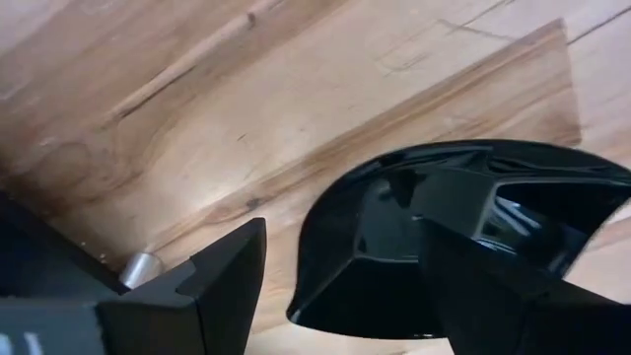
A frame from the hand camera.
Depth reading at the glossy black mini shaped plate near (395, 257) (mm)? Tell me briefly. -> That's 113 mm.
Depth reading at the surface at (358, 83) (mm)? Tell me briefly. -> That's 91 mm.
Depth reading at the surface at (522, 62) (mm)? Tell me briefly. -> That's 89 mm.
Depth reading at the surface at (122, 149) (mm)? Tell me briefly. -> That's 101 mm.
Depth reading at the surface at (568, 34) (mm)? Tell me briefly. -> That's 85 mm.
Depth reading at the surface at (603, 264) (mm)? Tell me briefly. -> That's 136 mm.
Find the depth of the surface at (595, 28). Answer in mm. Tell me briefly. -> The camera is 84 mm from the surface at (595, 28).
